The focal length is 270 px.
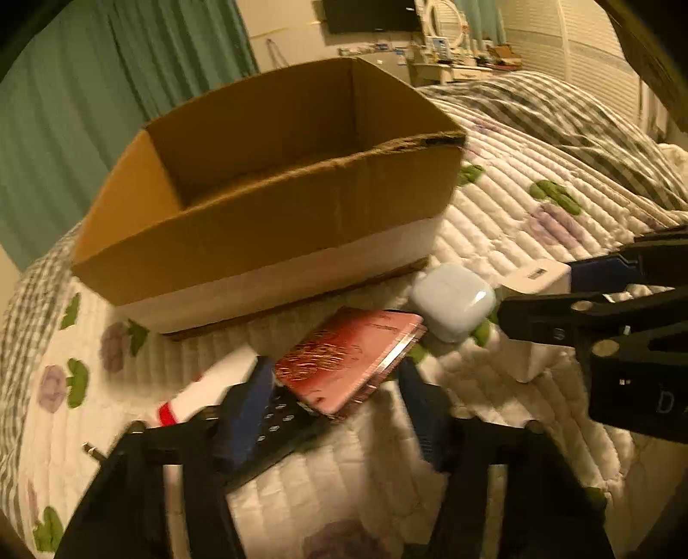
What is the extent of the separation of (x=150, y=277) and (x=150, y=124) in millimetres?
195

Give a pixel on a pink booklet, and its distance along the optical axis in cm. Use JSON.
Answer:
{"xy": [351, 359], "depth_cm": 12.6}

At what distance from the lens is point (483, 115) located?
0.770ft

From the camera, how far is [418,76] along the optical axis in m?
1.441

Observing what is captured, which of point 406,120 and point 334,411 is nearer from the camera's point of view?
point 334,411

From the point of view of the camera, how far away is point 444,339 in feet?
0.470

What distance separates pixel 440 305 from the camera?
0.145 metres

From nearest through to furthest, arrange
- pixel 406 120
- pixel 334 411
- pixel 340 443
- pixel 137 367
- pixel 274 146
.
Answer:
pixel 334 411 < pixel 340 443 < pixel 406 120 < pixel 137 367 < pixel 274 146

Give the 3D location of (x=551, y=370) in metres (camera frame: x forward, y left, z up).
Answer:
(0.113, -0.129, -0.046)

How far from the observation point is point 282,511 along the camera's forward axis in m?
0.099

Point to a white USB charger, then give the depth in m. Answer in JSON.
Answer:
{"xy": [535, 277], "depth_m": 0.096}

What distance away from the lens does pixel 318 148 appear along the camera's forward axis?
26.8cm

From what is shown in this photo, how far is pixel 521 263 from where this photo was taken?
0.507 feet

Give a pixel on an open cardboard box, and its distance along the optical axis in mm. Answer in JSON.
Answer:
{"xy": [258, 241], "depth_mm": 112}

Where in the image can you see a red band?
[167, 413]

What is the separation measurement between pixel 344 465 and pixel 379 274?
0.117 meters

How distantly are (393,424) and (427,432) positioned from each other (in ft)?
0.165

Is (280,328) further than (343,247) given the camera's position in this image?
Yes

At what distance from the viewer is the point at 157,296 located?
12.5cm

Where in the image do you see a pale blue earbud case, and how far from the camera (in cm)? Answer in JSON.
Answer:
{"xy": [452, 301], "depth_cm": 14.4}

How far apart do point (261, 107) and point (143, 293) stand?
0.208 metres

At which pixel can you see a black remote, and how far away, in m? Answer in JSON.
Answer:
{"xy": [280, 424], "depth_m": 0.122}

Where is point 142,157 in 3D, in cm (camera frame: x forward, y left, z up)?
(17.4, 17.9, 12.8)
